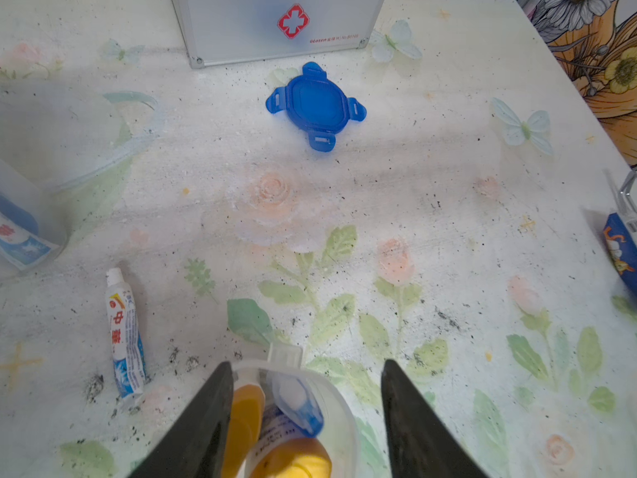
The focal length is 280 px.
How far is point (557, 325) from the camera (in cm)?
31.9
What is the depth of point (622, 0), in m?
0.476
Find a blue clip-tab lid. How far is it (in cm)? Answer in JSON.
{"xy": [317, 107], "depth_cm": 35.0}
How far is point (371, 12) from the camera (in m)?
0.371
